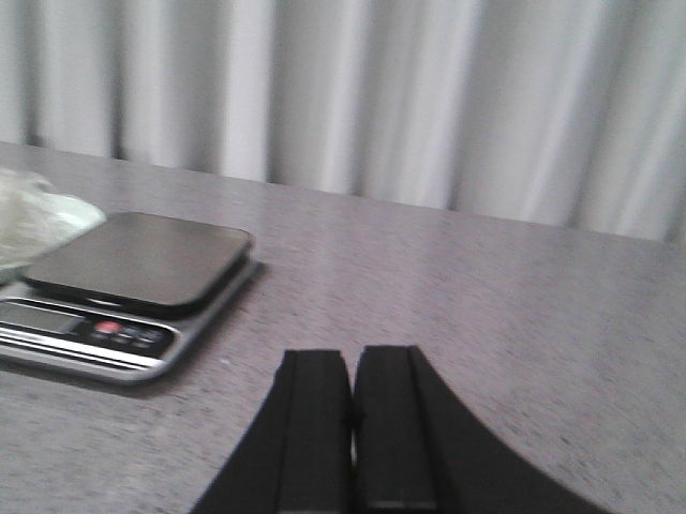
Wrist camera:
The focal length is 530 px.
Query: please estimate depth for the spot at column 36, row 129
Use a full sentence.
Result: The depth of the spot at column 36, row 129 is 816mm.
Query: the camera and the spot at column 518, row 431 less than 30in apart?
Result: yes
